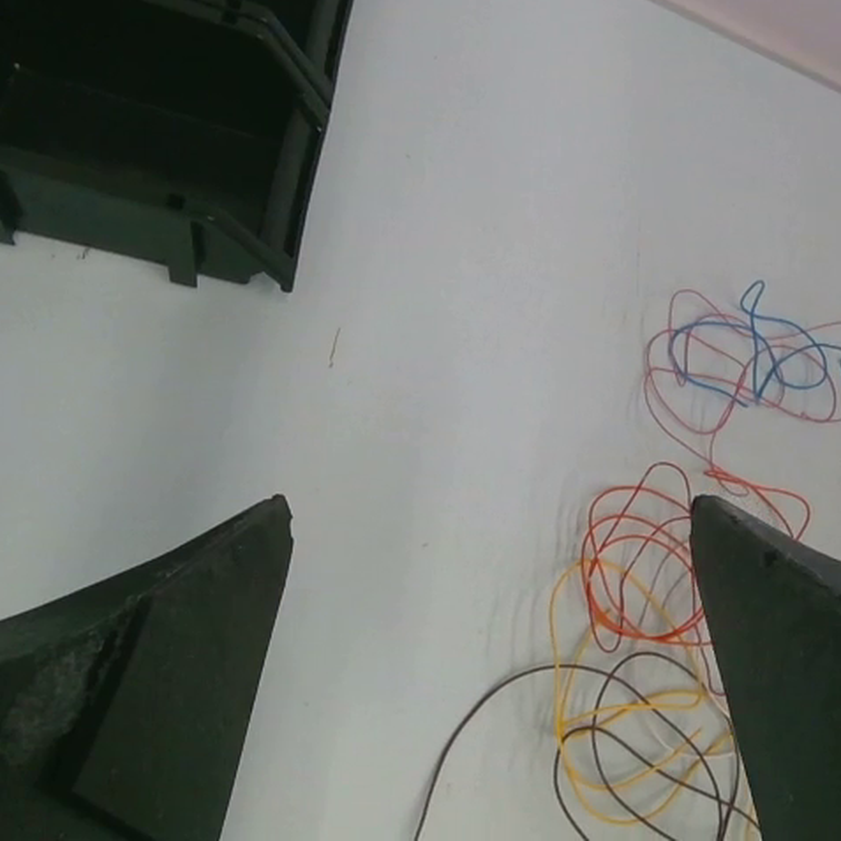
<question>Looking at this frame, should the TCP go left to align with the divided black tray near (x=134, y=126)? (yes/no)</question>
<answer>yes</answer>
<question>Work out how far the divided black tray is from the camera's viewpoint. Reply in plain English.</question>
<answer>The divided black tray sits 38.4 cm from the camera.</answer>
